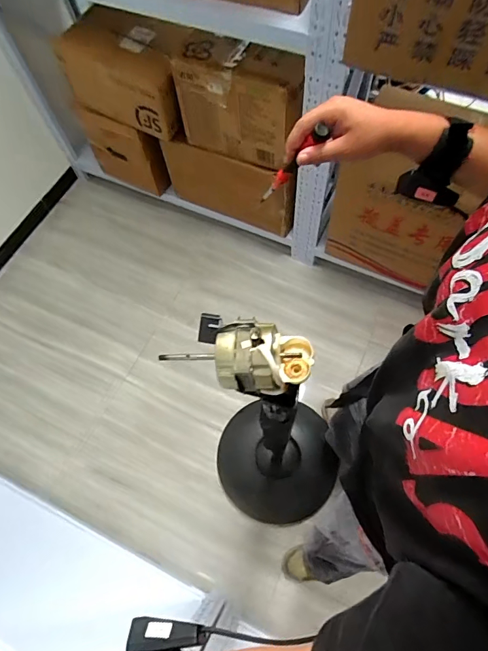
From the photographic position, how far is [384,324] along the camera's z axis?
158.0 centimetres

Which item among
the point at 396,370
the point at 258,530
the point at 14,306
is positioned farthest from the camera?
the point at 14,306

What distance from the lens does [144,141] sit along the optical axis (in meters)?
1.402

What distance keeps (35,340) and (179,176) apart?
86.0 centimetres

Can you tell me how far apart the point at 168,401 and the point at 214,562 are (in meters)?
0.555

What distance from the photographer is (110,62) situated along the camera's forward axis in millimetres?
1238

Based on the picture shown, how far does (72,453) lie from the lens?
1470 millimetres

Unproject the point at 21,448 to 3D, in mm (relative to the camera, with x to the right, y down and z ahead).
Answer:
(-796, 441, 1471)

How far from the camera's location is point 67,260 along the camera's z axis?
177.8 centimetres

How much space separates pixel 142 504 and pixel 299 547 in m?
0.538

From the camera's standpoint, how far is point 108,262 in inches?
70.16

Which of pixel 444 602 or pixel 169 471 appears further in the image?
pixel 169 471

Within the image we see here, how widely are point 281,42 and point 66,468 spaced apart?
4.794 feet

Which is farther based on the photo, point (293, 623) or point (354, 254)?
point (354, 254)

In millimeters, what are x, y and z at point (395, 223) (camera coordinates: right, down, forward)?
(471, -318, 1239)

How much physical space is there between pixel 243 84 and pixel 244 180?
0.973 feet

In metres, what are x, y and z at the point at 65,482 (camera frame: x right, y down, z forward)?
(-0.620, 0.545, 1.428)

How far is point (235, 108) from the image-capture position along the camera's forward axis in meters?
1.190

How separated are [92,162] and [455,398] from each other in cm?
180.3

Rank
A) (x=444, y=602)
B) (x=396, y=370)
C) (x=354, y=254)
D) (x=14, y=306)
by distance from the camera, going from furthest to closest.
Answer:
1. (x=14, y=306)
2. (x=354, y=254)
3. (x=396, y=370)
4. (x=444, y=602)

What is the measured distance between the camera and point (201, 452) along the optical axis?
141.6cm

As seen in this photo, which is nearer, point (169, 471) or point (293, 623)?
point (293, 623)

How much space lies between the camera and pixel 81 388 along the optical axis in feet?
5.072
